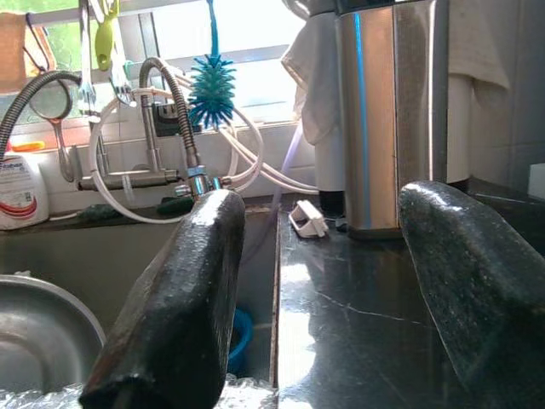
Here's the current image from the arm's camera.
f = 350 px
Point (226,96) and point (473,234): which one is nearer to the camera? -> point (473,234)
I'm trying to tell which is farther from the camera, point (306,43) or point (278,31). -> point (278,31)
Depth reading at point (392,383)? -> 0.172 m
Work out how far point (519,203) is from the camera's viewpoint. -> 0.420 m
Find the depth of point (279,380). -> 0.180 m
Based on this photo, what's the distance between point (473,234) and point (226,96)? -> 0.380 m
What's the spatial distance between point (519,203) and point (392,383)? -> 0.363 m
